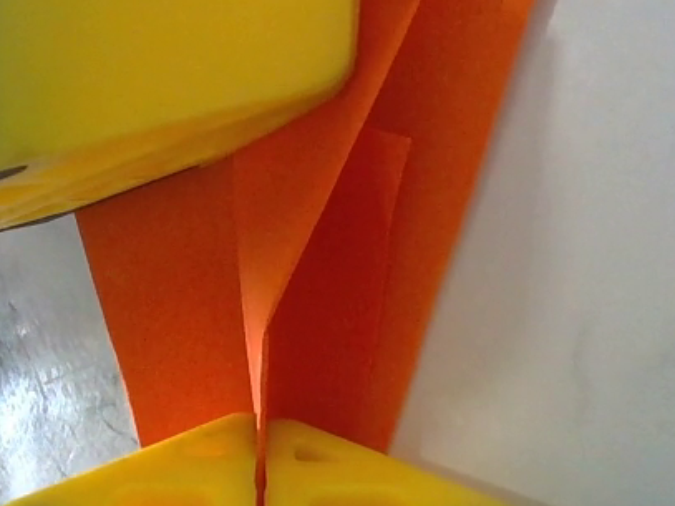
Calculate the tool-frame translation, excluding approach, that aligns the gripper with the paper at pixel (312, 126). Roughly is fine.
It's 1cm right and 4cm up.
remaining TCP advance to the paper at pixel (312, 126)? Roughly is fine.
1cm from the fingertips.
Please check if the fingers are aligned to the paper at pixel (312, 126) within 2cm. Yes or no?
no
